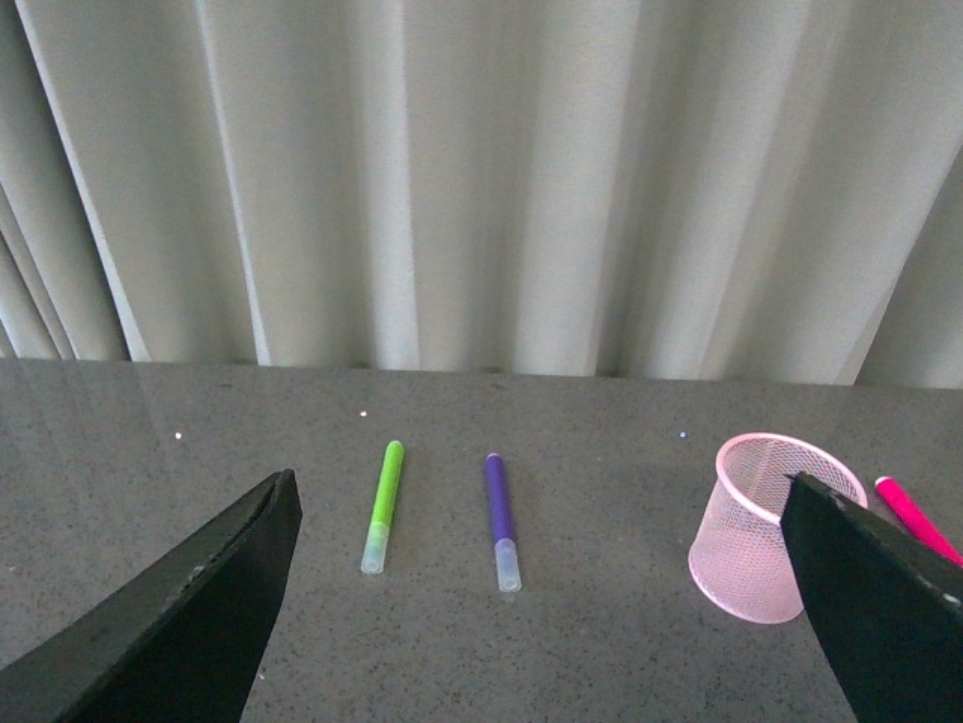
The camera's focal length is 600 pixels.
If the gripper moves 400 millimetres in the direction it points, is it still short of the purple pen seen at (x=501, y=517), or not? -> No.
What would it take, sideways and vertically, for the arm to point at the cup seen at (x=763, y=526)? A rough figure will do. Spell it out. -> Right: one hundred sixty millimetres, down: one hundred ninety millimetres.
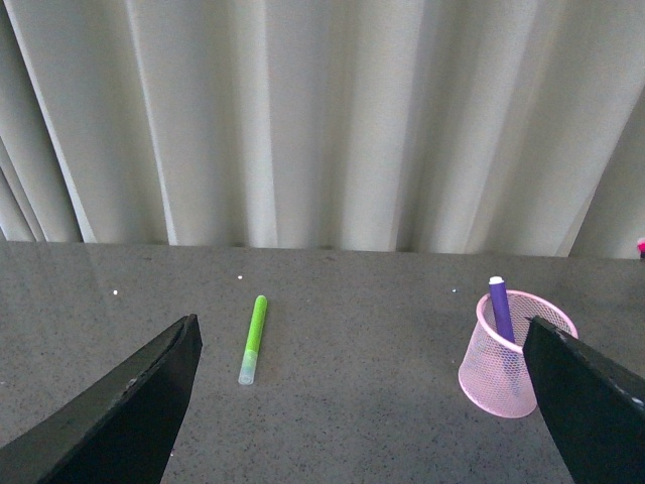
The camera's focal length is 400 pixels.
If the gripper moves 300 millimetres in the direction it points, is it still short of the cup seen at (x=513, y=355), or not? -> No.
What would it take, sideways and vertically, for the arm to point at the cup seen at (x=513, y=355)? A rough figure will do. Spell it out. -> Right: one hundred sixty-one millimetres, down: one hundred ninety millimetres.
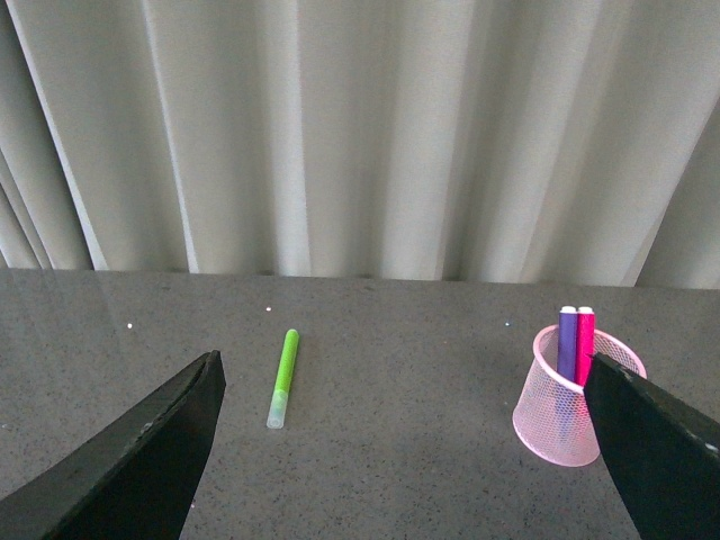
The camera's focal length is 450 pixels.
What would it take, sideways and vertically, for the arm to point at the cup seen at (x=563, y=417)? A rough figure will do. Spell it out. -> Right: one hundred sixty-one millimetres, down: two hundred nineteen millimetres.
